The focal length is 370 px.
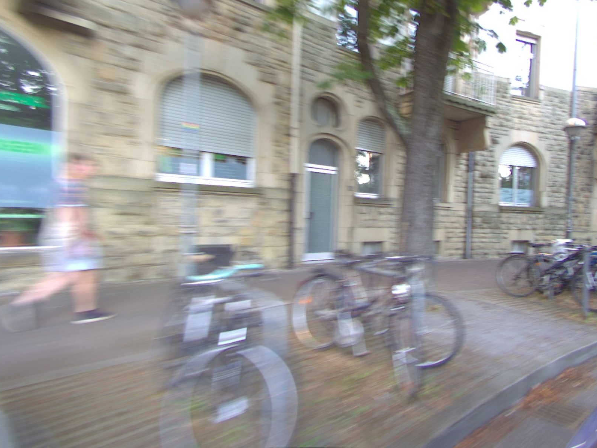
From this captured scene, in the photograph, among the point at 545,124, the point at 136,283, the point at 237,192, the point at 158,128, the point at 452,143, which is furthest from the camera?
the point at 545,124

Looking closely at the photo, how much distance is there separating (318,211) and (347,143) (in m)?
1.78

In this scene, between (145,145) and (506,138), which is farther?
(506,138)

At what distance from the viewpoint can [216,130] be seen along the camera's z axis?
7356mm

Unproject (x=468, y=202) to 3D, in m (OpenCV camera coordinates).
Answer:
(5.26, -0.63, 11.28)

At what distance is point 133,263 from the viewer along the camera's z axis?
6.34 meters

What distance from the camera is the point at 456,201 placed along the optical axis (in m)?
11.1

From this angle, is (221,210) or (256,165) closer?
(221,210)

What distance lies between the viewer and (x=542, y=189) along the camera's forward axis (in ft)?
39.9

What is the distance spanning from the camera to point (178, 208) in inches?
264

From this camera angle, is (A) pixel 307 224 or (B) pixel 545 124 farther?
(B) pixel 545 124

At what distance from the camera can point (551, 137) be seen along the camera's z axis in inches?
477

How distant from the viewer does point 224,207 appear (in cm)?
723

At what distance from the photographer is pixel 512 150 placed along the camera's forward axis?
1186 centimetres

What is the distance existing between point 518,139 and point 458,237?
382cm

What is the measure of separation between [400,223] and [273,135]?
354cm

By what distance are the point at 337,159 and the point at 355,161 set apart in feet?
1.59

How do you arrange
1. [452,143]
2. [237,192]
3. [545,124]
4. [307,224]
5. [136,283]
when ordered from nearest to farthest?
[136,283] → [237,192] → [307,224] → [452,143] → [545,124]

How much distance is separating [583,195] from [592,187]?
1.62 ft

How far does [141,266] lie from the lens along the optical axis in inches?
253

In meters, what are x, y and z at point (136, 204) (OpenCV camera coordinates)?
(-2.72, -0.32, 6.34)

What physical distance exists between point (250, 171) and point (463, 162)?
7.01 m

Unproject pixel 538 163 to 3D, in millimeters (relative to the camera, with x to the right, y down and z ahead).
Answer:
(8172, -1986, 12236)
